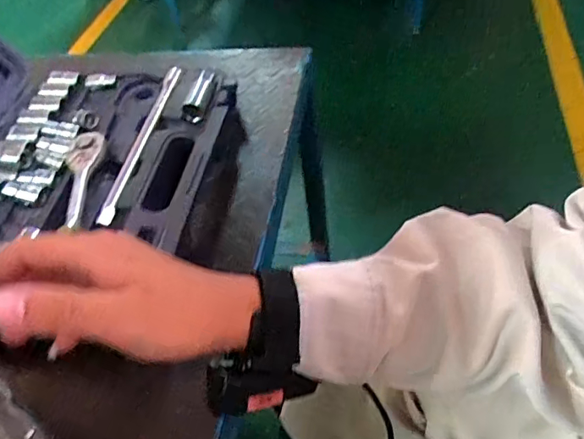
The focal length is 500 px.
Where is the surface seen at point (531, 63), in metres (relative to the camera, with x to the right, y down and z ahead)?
(0.269, -0.175, 0.556)

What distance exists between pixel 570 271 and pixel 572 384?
0.267 ft

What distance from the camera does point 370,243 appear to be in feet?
3.166

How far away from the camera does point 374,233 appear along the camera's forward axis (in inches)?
37.20

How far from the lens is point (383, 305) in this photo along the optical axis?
30.4 cm

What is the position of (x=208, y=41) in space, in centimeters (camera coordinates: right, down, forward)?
(-34.2, -73.1, 204.7)

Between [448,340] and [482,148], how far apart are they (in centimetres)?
52.2

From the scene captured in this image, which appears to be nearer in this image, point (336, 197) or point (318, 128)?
point (318, 128)

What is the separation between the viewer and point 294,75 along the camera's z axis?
24.97 inches

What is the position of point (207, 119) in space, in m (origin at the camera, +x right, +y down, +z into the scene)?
(-0.093, -0.110, 0.553)

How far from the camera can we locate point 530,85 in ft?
1.952

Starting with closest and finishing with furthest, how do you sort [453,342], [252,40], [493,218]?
[453,342], [493,218], [252,40]

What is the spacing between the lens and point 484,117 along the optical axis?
681 millimetres

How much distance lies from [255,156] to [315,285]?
0.945ft

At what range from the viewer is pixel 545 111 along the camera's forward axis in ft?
2.125

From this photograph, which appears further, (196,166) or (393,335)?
(196,166)

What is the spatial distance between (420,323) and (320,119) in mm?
481

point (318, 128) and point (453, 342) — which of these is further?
point (318, 128)

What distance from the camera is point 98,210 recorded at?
1.558ft

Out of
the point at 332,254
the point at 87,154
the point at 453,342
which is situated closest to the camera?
the point at 453,342

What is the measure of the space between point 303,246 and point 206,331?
27.60 inches

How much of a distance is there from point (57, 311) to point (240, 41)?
1961 mm

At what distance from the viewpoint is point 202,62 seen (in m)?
0.616
